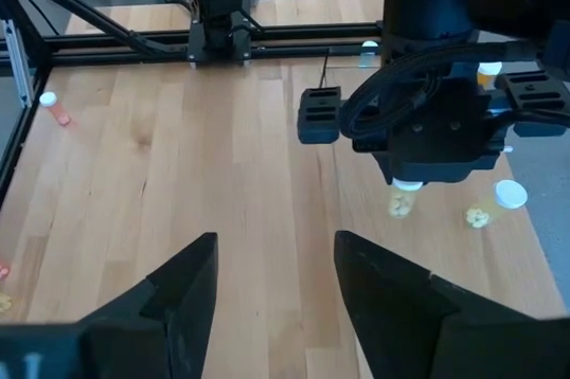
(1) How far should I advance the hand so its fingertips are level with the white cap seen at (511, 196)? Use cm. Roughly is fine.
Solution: ~18 centimeters
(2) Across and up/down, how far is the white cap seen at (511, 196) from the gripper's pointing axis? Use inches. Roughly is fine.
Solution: right by 9 inches and down by 2 inches
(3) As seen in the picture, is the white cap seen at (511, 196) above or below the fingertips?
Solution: above
